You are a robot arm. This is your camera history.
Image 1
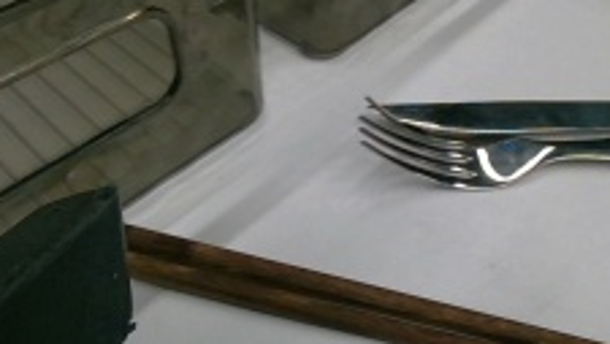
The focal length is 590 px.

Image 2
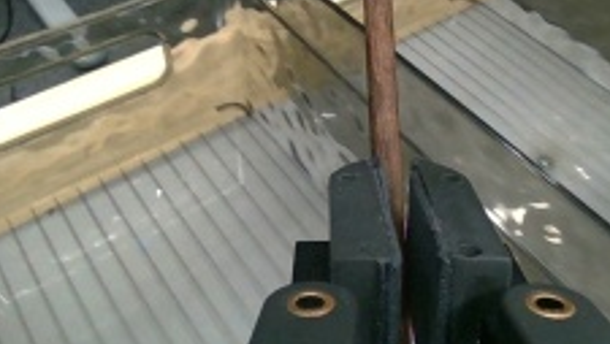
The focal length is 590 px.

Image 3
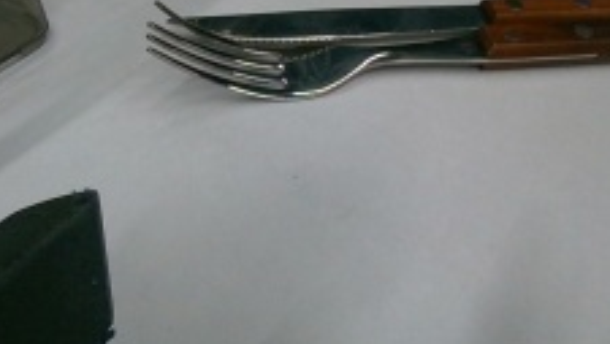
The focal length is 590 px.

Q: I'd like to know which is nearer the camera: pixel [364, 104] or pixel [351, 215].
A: Pixel [351, 215] is in front.
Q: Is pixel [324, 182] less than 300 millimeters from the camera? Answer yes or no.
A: yes
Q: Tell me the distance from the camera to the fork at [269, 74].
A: The fork at [269, 74] sits about 184 millimeters away.
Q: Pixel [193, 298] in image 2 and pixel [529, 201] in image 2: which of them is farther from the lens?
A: I think pixel [193, 298] in image 2.
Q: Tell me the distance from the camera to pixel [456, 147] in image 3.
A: Pixel [456, 147] in image 3 sits about 173 millimeters away.
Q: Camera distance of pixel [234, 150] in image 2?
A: Roughly 286 millimeters.
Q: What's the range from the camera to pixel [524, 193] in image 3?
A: The depth is 164 millimeters.
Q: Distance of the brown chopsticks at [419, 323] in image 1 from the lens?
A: 160 millimeters.
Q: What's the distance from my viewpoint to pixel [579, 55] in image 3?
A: I'd say 195 millimeters.
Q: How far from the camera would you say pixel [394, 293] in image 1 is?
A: The camera is 165 millimeters from pixel [394, 293] in image 1.
